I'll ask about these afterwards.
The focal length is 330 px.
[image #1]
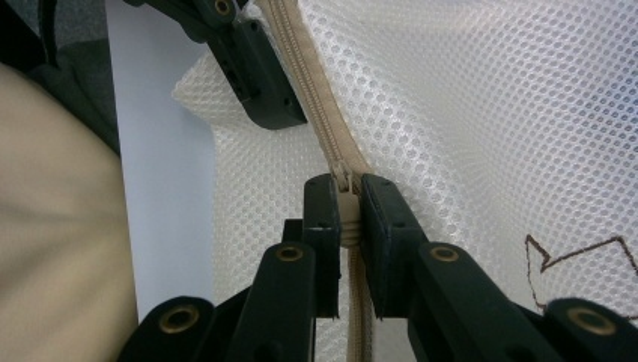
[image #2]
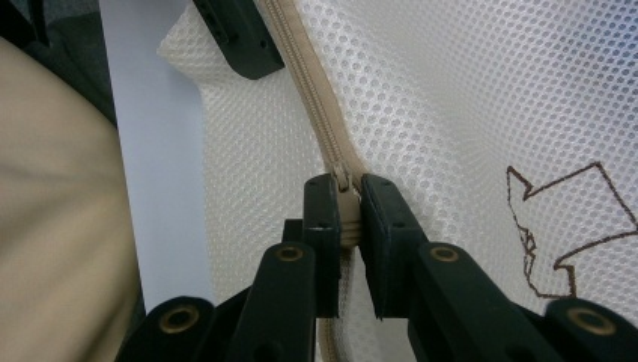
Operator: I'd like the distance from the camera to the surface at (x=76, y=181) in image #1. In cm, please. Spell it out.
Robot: Twenty-one centimetres
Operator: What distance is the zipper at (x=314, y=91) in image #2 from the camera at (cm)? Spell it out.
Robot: Ten centimetres
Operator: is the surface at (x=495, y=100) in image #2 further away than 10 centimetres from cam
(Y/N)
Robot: Y
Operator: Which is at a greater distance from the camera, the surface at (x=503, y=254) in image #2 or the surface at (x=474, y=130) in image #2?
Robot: The surface at (x=474, y=130) in image #2
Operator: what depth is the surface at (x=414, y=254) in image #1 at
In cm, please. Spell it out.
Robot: Seven centimetres
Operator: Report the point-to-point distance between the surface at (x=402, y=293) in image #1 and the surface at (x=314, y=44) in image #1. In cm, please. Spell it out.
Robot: Seven centimetres
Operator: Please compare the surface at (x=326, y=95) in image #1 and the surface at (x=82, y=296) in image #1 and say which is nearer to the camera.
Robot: The surface at (x=326, y=95) in image #1
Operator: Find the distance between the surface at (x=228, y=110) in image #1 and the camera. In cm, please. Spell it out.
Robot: Sixteen centimetres
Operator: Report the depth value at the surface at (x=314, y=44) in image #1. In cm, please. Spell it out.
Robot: Nine centimetres
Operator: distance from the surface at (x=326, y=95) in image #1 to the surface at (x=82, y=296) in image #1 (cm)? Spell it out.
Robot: Nineteen centimetres
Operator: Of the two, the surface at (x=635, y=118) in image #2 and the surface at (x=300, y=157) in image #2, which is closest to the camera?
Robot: The surface at (x=300, y=157) in image #2
